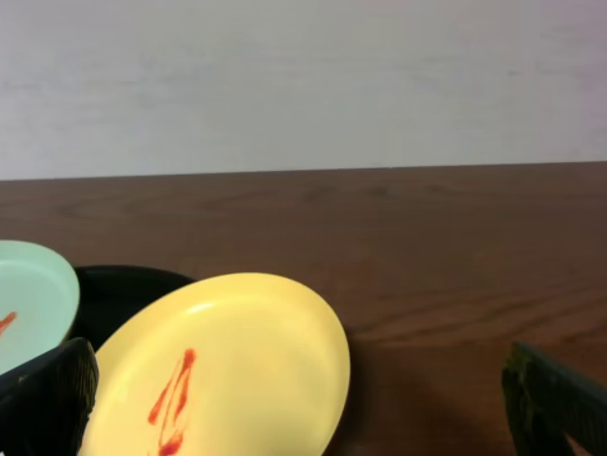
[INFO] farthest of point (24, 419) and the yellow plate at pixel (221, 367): The yellow plate at pixel (221, 367)
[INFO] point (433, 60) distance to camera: 54 centimetres
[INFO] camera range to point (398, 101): 57 centimetres
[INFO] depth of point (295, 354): 28 centimetres
